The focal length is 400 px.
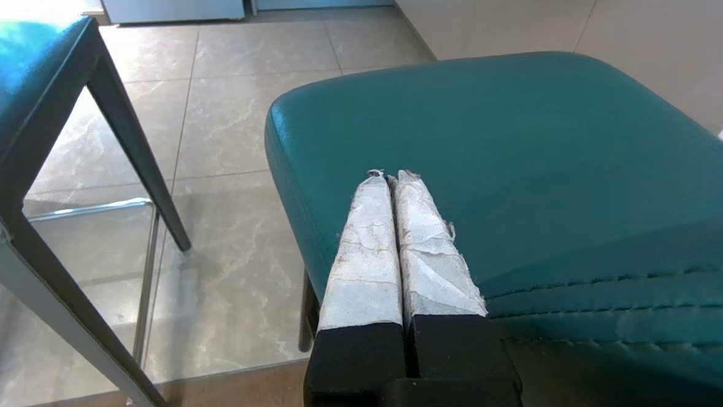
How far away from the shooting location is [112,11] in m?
1.79

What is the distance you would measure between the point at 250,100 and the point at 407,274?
1527 mm

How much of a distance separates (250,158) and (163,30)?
1060 millimetres

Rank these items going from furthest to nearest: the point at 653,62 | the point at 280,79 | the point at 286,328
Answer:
the point at 280,79, the point at 286,328, the point at 653,62

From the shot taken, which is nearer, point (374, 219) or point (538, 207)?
point (374, 219)

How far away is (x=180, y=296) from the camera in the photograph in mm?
920

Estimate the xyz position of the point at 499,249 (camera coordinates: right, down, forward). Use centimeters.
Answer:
(9.2, 3.1, 26.3)

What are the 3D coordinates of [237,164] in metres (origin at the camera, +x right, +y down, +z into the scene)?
(-0.392, -0.122, 1.249)

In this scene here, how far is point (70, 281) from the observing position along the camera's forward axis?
44.2 cm

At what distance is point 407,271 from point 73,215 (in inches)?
47.95

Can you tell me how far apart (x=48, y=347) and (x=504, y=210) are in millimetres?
974

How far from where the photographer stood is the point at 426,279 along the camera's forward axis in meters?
0.09

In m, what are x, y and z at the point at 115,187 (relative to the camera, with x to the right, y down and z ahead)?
(-0.727, -0.047, 1.155)

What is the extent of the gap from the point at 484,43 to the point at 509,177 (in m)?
1.05

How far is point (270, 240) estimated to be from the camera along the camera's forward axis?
1.05 m

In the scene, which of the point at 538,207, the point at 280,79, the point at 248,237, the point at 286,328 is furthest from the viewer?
the point at 280,79

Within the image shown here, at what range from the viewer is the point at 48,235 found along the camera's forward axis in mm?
1009

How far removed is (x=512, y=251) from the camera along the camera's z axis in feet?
0.85

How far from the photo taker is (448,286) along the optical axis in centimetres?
8.9

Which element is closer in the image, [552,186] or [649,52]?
[552,186]

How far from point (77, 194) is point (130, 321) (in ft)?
1.63

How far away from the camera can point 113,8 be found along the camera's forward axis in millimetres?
1786

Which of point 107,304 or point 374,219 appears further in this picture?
point 107,304
